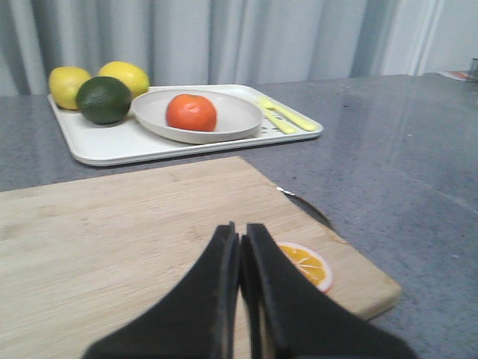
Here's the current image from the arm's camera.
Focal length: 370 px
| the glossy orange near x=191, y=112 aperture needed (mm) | 66 |
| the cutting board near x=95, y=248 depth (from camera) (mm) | 283 |
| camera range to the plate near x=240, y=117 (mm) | 608 |
